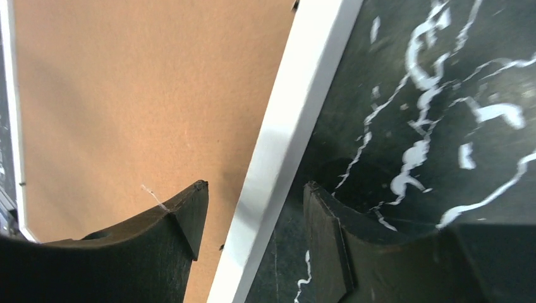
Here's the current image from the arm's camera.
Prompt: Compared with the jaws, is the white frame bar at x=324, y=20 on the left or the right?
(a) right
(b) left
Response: (a) right

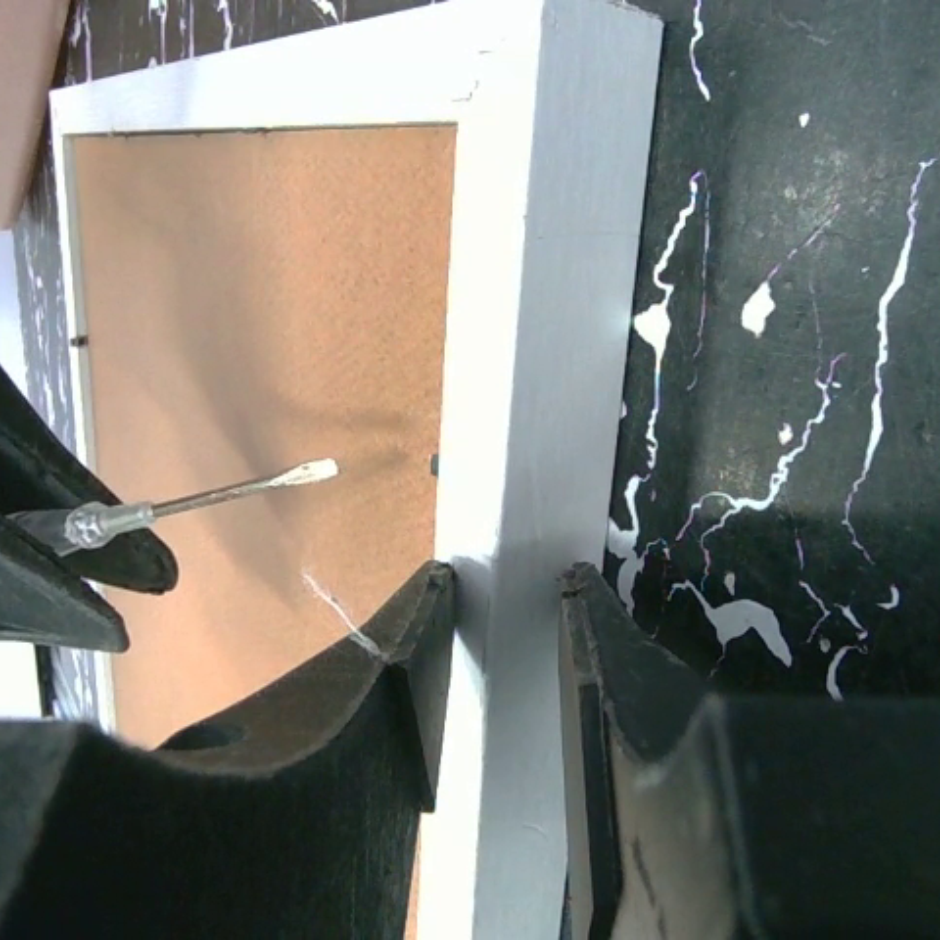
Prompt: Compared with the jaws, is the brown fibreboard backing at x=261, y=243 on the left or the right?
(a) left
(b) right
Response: (a) left

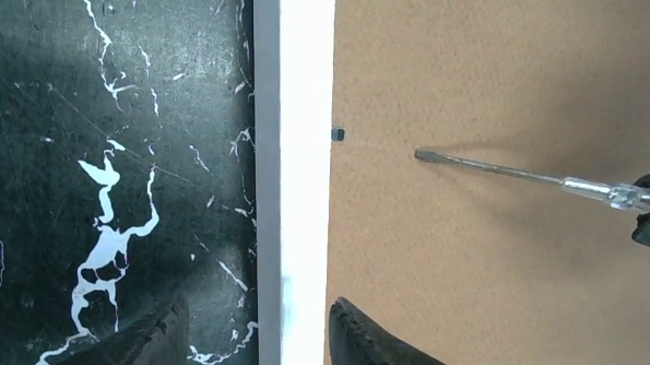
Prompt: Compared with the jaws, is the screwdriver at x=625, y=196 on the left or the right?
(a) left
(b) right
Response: (b) right

